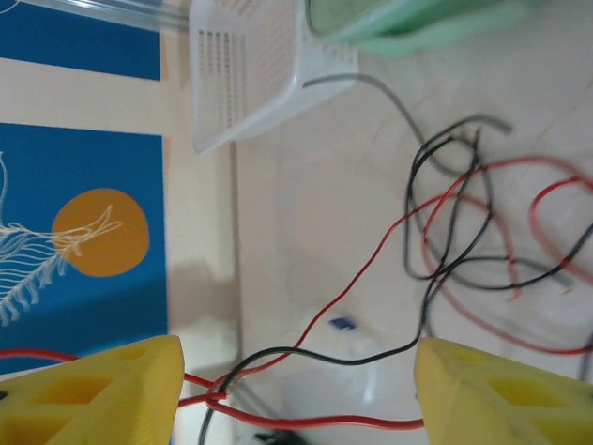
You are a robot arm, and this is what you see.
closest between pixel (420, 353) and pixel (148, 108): Pixel (420, 353).
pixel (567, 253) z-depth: 237 millimetres.
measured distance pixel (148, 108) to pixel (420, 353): 747 millimetres.
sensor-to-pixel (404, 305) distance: 359 millimetres.
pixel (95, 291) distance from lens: 661 millimetres.
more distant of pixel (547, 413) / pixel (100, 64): Pixel (100, 64).
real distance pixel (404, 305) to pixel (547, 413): 311 millimetres.
